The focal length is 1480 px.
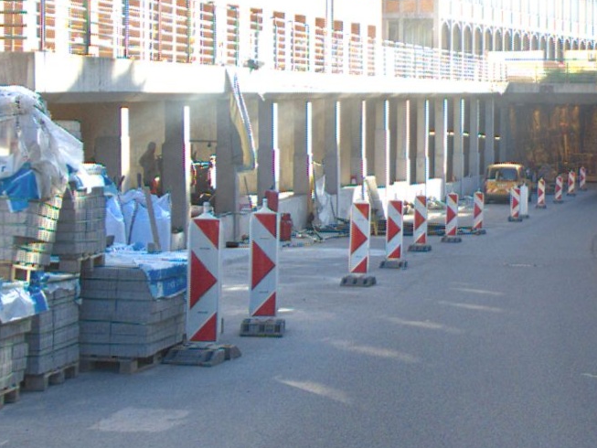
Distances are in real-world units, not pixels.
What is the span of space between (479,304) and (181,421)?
984cm

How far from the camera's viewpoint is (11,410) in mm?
10039

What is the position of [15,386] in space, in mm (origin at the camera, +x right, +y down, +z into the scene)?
(-1880, 1033, 10218)

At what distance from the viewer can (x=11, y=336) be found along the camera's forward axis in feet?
32.9

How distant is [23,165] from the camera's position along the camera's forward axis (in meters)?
10.3

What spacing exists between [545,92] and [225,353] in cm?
6738

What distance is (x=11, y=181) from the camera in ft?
33.7

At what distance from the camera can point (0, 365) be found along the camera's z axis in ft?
32.4

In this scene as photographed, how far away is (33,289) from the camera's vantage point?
1046 centimetres

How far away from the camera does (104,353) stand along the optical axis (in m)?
11.9

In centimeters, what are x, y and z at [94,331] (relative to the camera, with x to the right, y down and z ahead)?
(-158, 80, 1191)

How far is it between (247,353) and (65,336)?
2.54m

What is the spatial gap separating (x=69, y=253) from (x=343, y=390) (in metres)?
2.27

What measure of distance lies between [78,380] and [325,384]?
185cm

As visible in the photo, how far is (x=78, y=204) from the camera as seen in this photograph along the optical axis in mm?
11044

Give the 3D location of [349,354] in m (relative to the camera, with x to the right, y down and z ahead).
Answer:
(0.47, 1.12, 13.44)

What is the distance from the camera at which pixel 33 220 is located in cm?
1031
